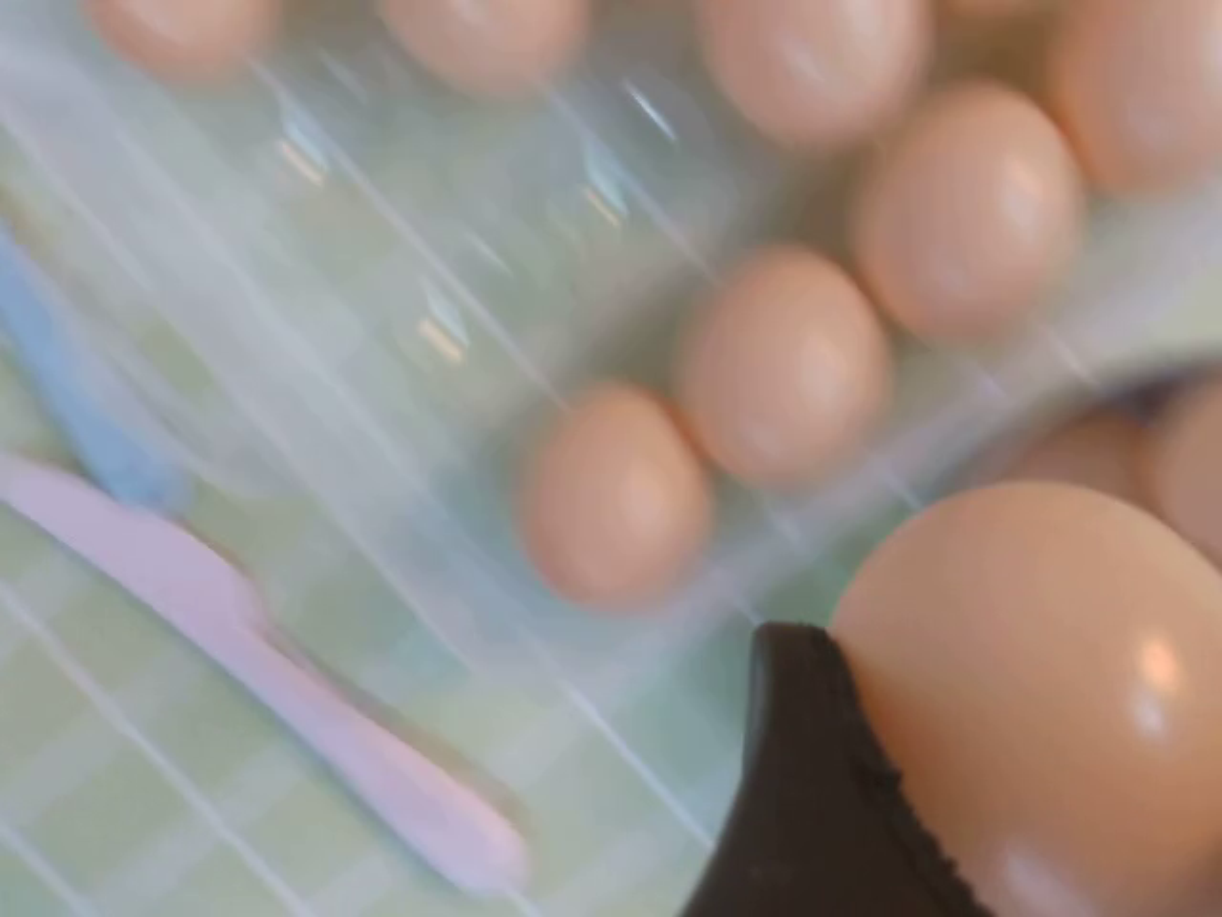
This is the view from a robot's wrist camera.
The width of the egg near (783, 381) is forty-six millimetres.
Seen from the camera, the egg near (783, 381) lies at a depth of two hundred thirty-seven millimetres.
